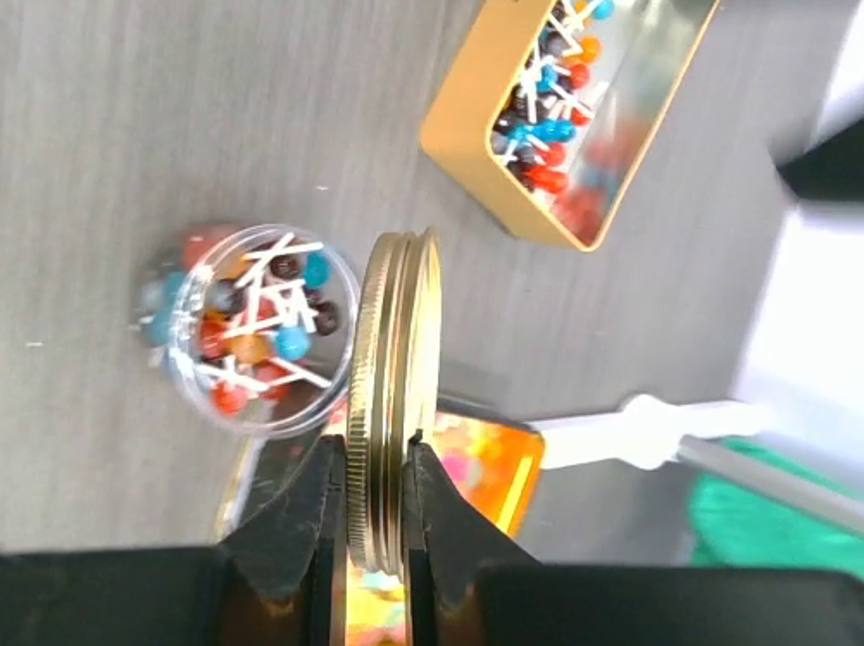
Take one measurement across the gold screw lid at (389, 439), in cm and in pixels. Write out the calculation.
Actual size ≈ 7.3 cm
Endpoints: (382, 570), (402, 233)
Apparent size = √((402 - 382)² + (570 - 233)²) = 338 px
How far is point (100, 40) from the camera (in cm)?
24.5
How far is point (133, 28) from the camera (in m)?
0.25
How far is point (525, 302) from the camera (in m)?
0.44
